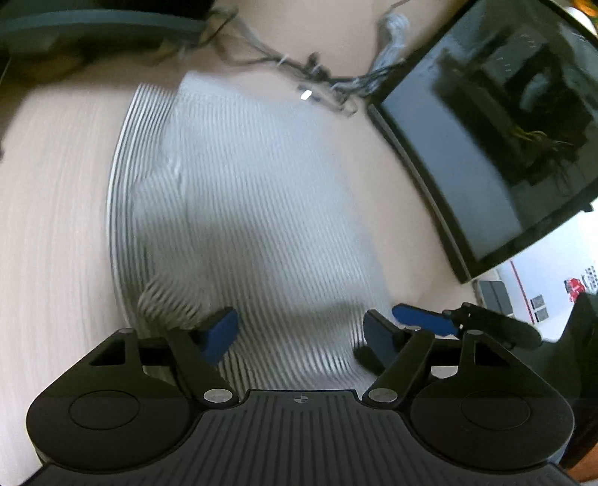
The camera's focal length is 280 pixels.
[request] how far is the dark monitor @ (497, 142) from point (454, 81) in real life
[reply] 119mm
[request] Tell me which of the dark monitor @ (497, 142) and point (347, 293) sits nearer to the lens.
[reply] point (347, 293)
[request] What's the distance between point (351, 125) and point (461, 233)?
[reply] 235mm
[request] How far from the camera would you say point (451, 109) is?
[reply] 334mm
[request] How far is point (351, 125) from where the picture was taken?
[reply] 401mm
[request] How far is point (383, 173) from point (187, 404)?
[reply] 377mm
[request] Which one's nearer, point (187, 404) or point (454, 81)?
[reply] point (187, 404)
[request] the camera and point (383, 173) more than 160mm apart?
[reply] yes
